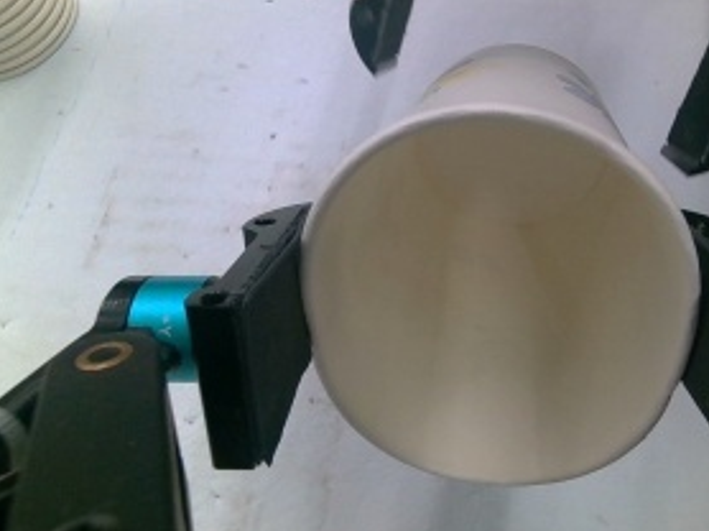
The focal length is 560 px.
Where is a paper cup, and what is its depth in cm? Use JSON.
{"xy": [503, 276], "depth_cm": 15.7}
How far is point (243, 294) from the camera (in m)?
0.074
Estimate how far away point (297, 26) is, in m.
0.276
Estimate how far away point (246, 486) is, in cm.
19.6
